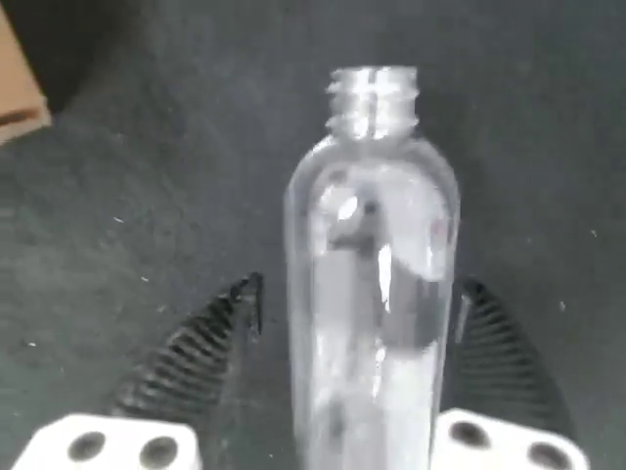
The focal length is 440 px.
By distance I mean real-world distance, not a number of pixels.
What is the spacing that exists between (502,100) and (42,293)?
15.3cm

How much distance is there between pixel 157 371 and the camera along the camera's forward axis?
0.304ft

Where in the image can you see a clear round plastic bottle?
[372,244]

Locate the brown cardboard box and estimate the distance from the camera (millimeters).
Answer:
(17, 83), 112 millimeters

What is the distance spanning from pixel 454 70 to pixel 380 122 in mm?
24

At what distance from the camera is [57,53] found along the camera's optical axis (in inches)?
4.63

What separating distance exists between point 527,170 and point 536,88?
0.89 inches

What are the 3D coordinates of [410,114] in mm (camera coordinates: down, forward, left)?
(-30, 118, -28)

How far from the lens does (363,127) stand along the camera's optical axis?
117 mm

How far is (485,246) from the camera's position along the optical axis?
13.7 centimetres

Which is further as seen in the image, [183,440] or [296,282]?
[296,282]

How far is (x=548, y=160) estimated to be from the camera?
0.13 meters

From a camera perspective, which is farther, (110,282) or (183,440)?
(110,282)

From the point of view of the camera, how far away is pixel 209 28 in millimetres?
115

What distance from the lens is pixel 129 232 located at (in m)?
0.14

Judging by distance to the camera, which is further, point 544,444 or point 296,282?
point 296,282

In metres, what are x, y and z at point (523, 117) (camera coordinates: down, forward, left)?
(-0.030, 0.122, -0.059)

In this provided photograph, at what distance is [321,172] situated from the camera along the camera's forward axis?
0.12 metres

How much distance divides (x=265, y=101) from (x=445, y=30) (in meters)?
0.05

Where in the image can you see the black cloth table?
(549, 118)
